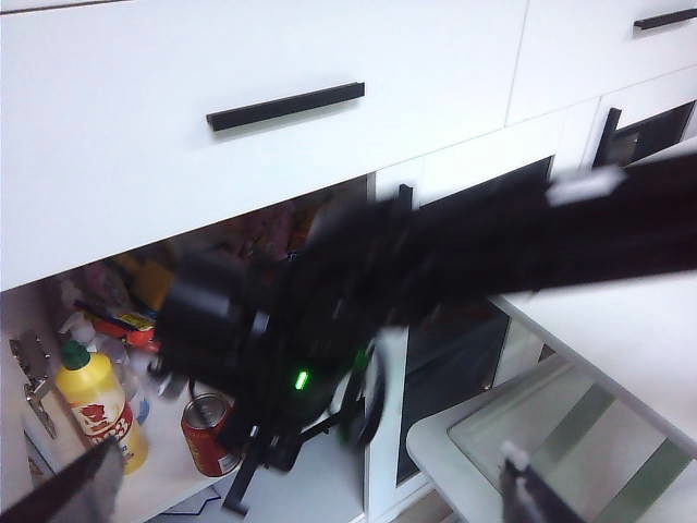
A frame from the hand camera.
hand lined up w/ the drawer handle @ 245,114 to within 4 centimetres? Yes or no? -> No
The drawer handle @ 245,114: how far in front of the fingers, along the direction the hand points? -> 35.2 centimetres
